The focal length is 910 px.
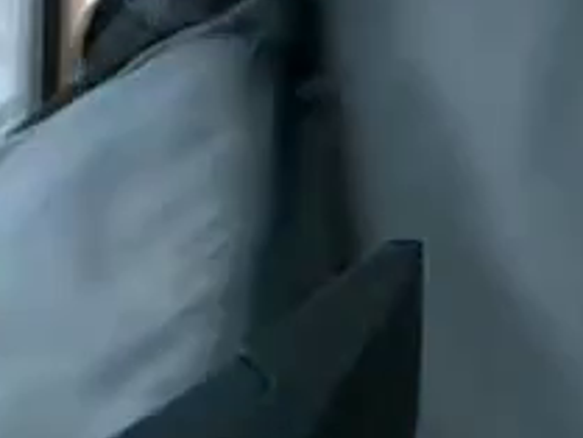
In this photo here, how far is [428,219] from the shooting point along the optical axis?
0.858 ft

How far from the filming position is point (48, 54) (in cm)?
60.7

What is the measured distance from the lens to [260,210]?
27.6 cm

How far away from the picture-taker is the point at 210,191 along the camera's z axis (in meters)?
0.278

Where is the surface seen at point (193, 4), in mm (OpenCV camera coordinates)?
(-31, -72, 309)

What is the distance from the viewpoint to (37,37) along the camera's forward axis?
0.614 meters

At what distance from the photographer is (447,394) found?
0.821 ft

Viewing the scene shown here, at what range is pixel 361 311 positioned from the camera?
0.084 m

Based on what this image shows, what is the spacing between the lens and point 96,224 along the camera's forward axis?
28.7cm

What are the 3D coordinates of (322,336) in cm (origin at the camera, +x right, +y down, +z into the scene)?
(0.3, 1.0, 7.9)

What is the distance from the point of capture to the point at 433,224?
0.851 ft

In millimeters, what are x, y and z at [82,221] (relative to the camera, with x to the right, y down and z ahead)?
(-60, 0, 289)
